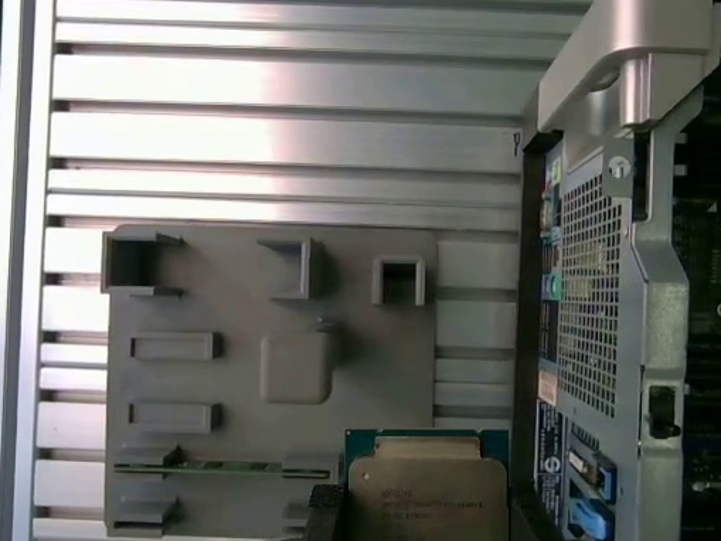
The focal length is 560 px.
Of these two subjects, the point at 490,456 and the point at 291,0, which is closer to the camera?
the point at 490,456

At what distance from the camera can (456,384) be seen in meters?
0.376

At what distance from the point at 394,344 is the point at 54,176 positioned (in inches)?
10.30

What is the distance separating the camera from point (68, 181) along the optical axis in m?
0.400

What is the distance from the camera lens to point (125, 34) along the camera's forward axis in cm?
40.1

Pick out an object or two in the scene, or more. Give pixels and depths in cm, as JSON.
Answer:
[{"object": "chip", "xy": [427, 524], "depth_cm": 14.6}]

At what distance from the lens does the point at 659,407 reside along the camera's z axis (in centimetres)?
20.4

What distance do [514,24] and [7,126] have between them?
357 millimetres

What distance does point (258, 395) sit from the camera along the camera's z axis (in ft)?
1.236

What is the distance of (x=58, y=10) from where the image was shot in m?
0.403

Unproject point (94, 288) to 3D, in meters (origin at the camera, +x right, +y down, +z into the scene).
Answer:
(-0.182, 0.012, 0.395)

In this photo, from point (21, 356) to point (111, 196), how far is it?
126mm

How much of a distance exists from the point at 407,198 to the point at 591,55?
0.169 meters

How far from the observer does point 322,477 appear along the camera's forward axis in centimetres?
34.8

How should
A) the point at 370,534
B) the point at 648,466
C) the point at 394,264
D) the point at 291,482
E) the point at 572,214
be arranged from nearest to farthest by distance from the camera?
the point at 370,534 → the point at 648,466 → the point at 572,214 → the point at 394,264 → the point at 291,482

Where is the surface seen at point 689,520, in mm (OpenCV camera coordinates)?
(213, 162, 345)

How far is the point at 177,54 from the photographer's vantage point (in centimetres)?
39.9

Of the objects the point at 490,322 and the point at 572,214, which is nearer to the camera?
the point at 572,214
